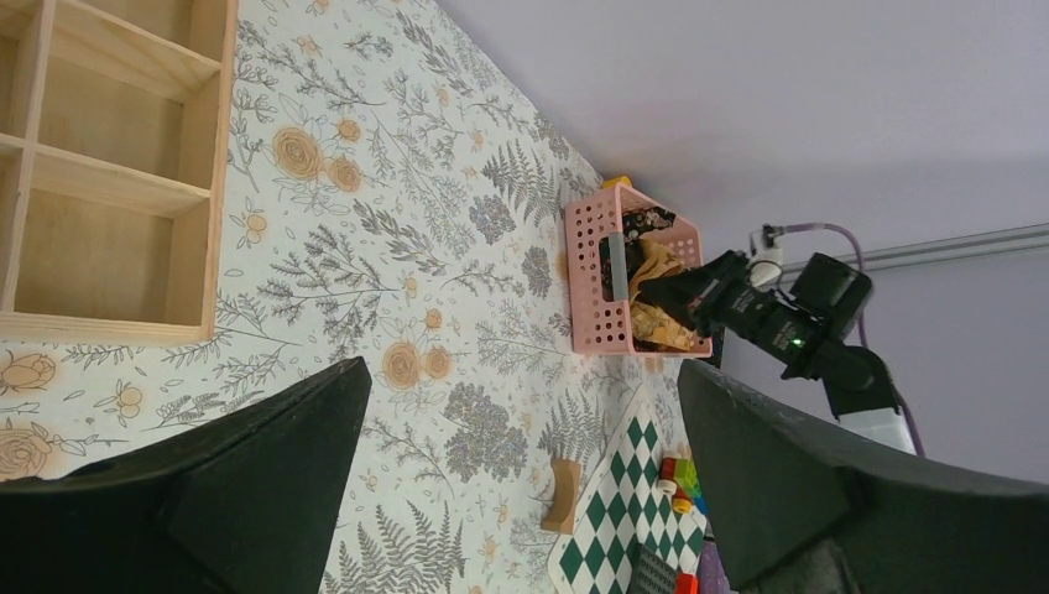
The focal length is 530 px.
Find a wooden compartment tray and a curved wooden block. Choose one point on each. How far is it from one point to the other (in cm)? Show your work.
Wooden compartment tray: at (114, 64), depth ≈ 28.9 cm
Curved wooden block: at (558, 520), depth ≈ 56.9 cm
Offset across the image ≈ 44.7 cm
Depth offset = 56.9 − 28.9 = 28.0 cm
Total distance = √(offset across the image² + depth offset²) = √(44.7² + 28.0²) = 52.7 cm
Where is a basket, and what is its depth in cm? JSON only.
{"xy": [603, 333], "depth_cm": 63.6}
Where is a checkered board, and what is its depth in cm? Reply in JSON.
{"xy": [627, 520], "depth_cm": 71.5}
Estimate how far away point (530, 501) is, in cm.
55.5
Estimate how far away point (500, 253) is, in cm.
56.8
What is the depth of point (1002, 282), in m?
0.833
